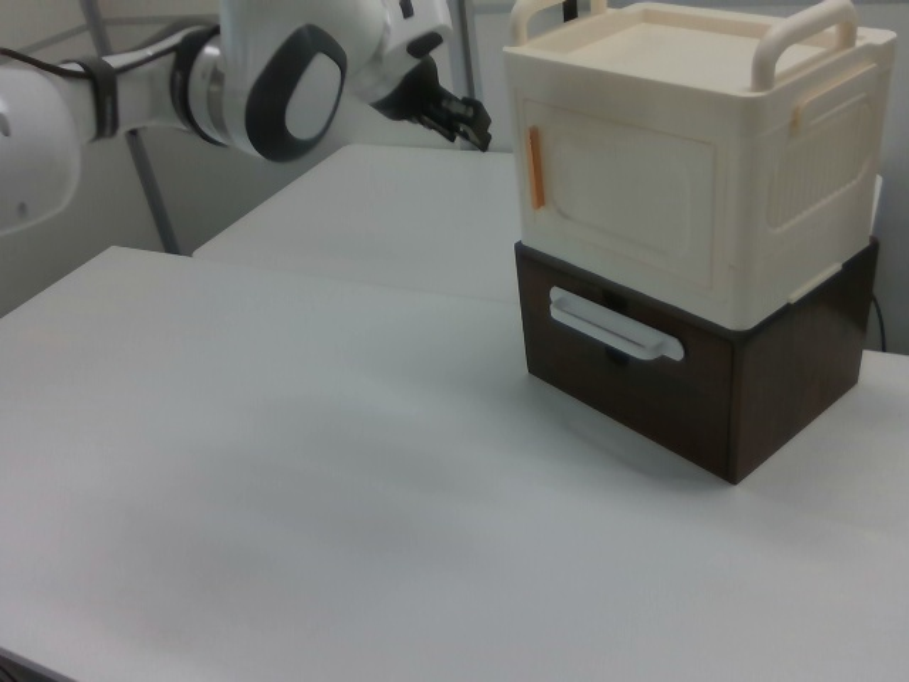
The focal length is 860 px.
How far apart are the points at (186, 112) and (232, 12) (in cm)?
10.7
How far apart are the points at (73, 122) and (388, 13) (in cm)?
31.2
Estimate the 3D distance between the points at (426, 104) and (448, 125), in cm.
5.5
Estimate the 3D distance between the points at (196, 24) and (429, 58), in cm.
21.9
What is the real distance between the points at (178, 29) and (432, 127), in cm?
29.9
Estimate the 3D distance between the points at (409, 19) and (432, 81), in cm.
8.1
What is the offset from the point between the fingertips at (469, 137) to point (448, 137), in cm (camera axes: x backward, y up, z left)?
-0.5, 0.1, 2.4
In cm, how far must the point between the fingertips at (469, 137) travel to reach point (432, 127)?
4.5
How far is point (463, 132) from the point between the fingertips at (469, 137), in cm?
6.4
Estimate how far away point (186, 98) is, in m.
0.735
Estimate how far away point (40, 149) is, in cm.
55.1
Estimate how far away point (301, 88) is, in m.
0.695
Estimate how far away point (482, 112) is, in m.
0.876
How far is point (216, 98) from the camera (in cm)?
70.9
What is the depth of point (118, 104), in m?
0.710
